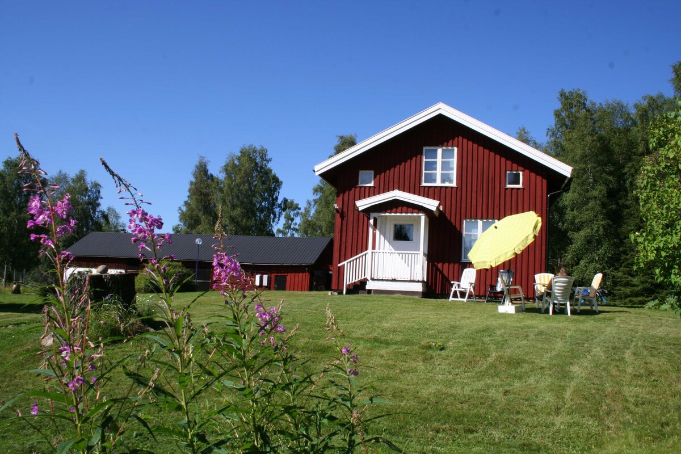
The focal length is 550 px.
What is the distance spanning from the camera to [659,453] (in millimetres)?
5363

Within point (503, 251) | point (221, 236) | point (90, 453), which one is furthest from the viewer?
point (503, 251)

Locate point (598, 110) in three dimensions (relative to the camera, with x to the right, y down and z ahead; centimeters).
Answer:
(1811, -815, 3862)

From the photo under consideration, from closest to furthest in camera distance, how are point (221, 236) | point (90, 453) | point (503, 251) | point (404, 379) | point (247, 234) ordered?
point (90, 453) → point (221, 236) → point (404, 379) → point (503, 251) → point (247, 234)

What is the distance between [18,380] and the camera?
7.19 meters

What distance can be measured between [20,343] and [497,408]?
743 cm

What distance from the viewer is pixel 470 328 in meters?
9.69

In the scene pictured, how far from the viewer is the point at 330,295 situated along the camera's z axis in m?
16.4

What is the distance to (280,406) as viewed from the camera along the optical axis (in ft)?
8.79

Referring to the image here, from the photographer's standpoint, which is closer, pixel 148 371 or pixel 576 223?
pixel 148 371

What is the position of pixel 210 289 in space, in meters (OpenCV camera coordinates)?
(-0.54, 0.26, 2.30)

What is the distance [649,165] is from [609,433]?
6.14 metres

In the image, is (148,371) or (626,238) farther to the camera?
(626,238)

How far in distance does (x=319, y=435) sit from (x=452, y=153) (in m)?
16.7

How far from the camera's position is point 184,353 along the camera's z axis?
2369 millimetres

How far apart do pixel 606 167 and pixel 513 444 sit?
110 feet

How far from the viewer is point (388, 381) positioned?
276 inches

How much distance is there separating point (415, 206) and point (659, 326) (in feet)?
27.2

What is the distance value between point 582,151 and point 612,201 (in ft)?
12.6

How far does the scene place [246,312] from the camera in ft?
9.28

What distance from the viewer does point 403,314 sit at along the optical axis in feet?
36.8

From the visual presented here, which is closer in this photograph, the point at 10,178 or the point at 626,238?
the point at 626,238

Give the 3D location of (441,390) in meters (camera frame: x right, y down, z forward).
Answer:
(1.24, 2.01, 6.77)
